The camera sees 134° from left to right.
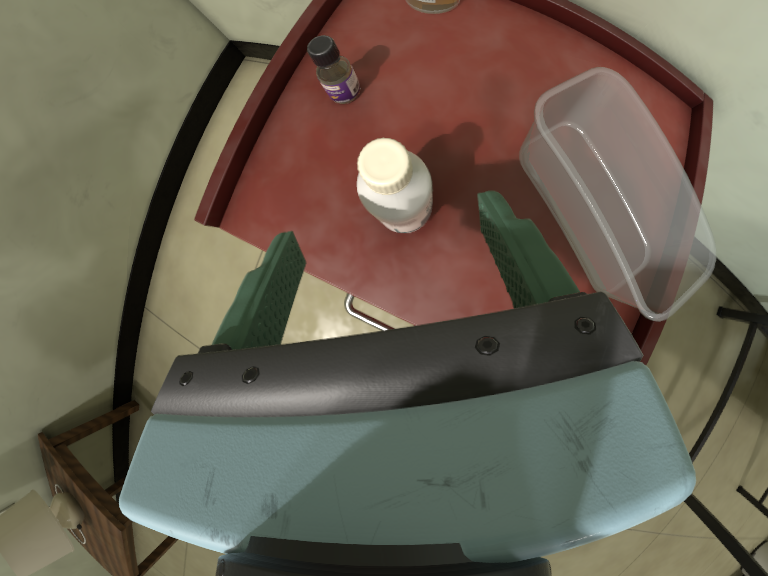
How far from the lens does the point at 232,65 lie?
702 mm

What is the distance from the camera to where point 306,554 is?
0.106 ft

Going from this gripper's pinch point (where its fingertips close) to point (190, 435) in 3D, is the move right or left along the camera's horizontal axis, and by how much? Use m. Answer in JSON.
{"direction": "left", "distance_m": 0.042}

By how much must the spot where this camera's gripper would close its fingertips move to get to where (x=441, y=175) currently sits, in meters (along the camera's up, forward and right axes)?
(0.074, 0.131, 0.051)

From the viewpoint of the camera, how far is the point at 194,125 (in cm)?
70.8

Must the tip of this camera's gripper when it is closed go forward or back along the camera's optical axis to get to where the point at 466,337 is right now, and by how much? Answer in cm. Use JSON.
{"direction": "back", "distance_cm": 8.8}

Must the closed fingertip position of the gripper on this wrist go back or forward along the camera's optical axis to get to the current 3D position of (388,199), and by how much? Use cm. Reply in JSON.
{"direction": "forward", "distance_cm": 3.4}

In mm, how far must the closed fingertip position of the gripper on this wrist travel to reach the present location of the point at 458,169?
166

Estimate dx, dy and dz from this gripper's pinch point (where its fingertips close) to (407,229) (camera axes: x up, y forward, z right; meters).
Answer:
(0.018, 0.104, 0.017)

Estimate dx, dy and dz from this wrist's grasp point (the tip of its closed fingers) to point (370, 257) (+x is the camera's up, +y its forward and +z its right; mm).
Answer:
(0, 146, -13)

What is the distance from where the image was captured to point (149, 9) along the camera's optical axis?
376 millimetres

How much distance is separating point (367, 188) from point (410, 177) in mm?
31

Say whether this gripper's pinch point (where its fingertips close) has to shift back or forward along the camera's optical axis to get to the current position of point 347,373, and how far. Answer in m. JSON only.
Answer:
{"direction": "back", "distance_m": 0.088}

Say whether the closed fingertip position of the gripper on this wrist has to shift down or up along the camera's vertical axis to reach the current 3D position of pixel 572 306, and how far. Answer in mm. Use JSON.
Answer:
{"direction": "down", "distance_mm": 32}

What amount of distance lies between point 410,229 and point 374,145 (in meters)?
0.11

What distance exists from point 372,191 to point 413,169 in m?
0.03

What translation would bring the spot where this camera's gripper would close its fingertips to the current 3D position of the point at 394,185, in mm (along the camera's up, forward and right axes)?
(23, 7, 4)

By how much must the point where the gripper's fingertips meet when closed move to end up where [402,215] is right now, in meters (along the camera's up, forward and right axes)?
(0.017, 0.047, 0.010)

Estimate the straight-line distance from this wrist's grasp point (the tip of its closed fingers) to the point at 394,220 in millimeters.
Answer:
56

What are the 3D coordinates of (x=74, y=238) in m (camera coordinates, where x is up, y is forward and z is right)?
(0.112, 0.500, -0.701)
